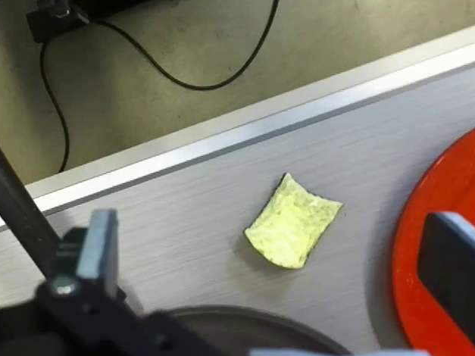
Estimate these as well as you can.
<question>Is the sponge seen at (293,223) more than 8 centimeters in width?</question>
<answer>no</answer>
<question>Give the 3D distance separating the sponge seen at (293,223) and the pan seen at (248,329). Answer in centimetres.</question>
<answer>9.9</answer>
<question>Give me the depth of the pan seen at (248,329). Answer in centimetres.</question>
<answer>46.3</answer>
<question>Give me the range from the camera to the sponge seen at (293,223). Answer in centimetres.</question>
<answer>44.1</answer>
